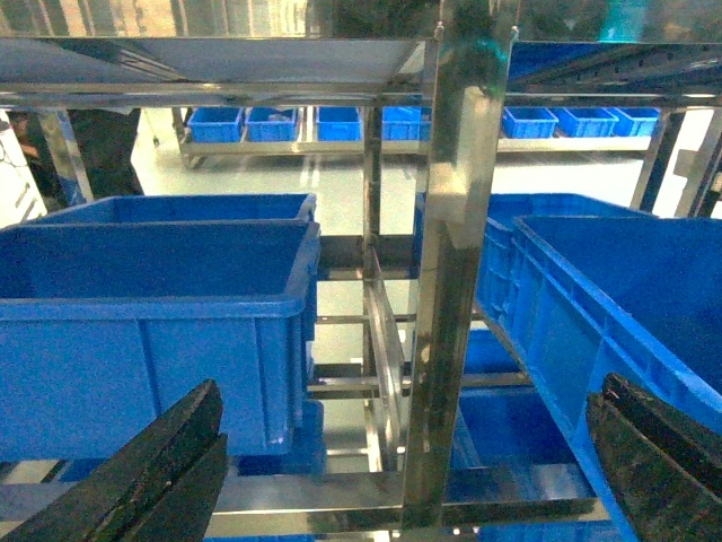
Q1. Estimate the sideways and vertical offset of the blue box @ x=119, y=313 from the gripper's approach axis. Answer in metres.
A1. left 0.212 metres, then down 0.137 metres

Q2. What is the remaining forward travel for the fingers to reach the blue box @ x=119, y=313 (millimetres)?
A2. 230 millimetres

